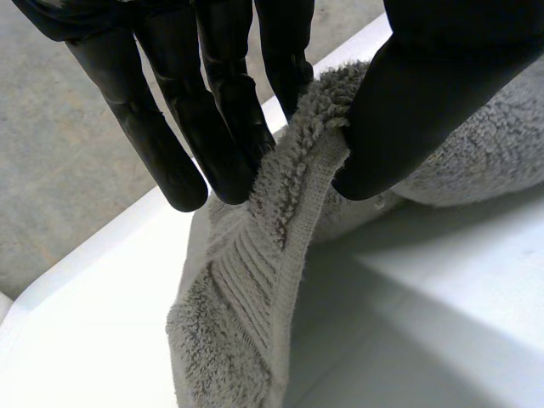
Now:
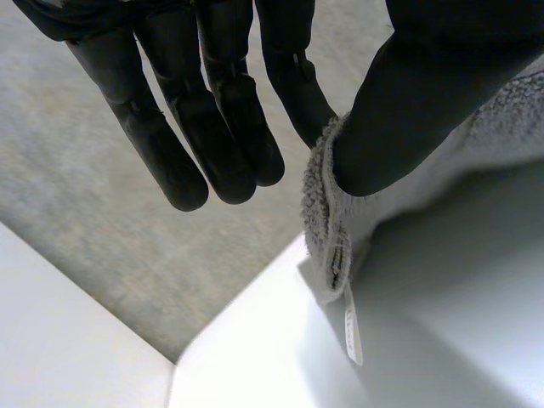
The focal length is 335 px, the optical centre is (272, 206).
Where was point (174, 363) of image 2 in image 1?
[13, 299]
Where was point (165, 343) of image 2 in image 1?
[4, 281]
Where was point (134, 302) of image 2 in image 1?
out of view
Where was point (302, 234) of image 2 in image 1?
hidden
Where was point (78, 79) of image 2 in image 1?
out of view
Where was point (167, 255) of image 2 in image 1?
[10, 190]
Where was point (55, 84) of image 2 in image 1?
out of view
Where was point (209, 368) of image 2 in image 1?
[44, 298]
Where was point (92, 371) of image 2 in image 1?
out of view
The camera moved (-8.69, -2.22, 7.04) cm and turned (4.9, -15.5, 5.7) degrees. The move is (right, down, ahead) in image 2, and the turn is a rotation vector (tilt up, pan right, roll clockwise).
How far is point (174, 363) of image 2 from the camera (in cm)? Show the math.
Match in image 1: (13, 299)
Lens distortion: small
Without the rotation = (13, 299) rotated by (-4.9, 15.5, -5.7) degrees = (140, 333)
Shift in x = 140 - 174 = -34 px
Pixels from centre = 140 - 272 = -132 px
Depth = (focal length * move right - pixels from centre * move ahead) / shift = (335 * (-8.69) - (-132) * 7.04) / (-34) = (-2911.15 - (-929.28)) / (-34) = -1981.87 / (-34) = 58.3 cm
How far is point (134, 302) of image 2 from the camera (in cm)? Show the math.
Match in image 1: out of view, so can't triangulate
Depth by eye: about 55.0 cm
